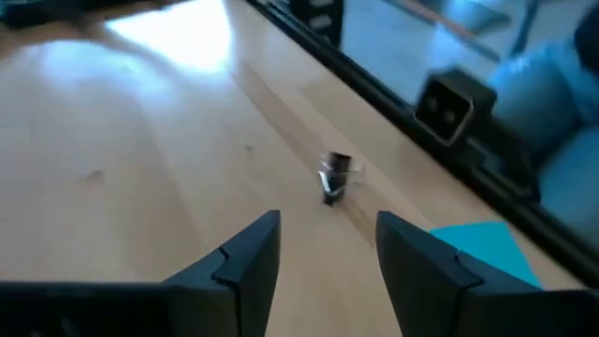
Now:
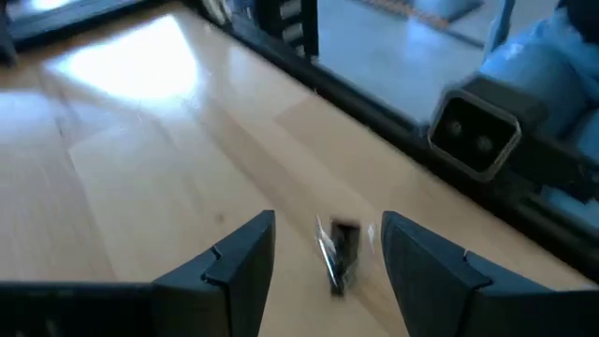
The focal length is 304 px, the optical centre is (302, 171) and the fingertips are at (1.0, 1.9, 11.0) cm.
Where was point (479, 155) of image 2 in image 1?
[445, 125]
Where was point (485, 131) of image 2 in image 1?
[451, 106]
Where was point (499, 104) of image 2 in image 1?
[463, 88]
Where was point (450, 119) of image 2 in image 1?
[430, 96]
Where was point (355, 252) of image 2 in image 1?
[344, 178]
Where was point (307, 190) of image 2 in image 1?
[316, 137]
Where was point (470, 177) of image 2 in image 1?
[438, 141]
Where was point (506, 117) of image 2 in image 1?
[466, 96]
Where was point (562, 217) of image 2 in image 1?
[500, 179]
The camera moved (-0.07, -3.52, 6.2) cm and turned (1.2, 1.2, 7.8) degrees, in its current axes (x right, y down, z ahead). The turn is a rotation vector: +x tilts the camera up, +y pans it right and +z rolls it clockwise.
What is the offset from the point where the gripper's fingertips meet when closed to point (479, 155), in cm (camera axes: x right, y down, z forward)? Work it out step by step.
Match in image 1: (445, 125)
Lens distortion: small
Without the rotation = (445, 125) rotated by (-1.2, -1.2, -7.8) degrees = (430, 114)
Parallax in x = 430 − 479 = -49 px
Pixels from centre = 430 − 302 = 128 px
Depth = (focal length × move right − pixels from centre × move ahead) ÷ parallax = (304 × (-0.07) − 128 × 6.2) ÷ (-49) = (-21.28 − 793.6) ÷ (-49) = -814.88 ÷ (-49) = 16.6 cm
Right of the camera = (x − centre x) × depth ÷ focal length = (479 − 302) × 16.6 ÷ 304 = 9.7 cm
Down from the camera = (y − centre y) × depth ÷ focal length = (155 − 171) × 16.6 ÷ 304 = -0.9 cm
From the fingertips = (right, down, depth) − fingertips = (9.7, -0.9, 16.6) − (1.0, 1.9, 11.0) = (8.7, -2.8, 5.6) cm
If I closed now, would that point be between the fingertips? no
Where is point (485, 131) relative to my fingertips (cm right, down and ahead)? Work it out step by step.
Match in image 1: (451, 106)
Lens distortion: small
Without the rotation = (451, 106) rotated by (-1.2, -1.2, -7.8) degrees = (433, 94)
Parallax in x = 433 − 485 = -52 px
Pixels from centre = 433 − 302 = 131 px
Depth = (focal length × move right − pixels from centre × move ahead) ÷ parallax = (304 × (-0.07) − 131 × 6.2) ÷ (-52) = (-21.28 − 812.2) ÷ (-52) = -833.48 ÷ (-52) = 16.0 cm
Right of the camera = (x − centre x) × depth ÷ focal length = (485 − 302) × 16.0 ÷ 304 = 9.6 cm
Down from the camera = (y − centre y) × depth ÷ focal length = (131 − 171) × 16.0 ÷ 304 = -2.1 cm
From the fingertips = (right, down, depth) − fingertips = (9.6, -2.1, 16.0) − (1.0, 1.9, 11.0) = (8.6, -4.0, 5.0) cm
If I closed now, would that point be between the fingertips? no
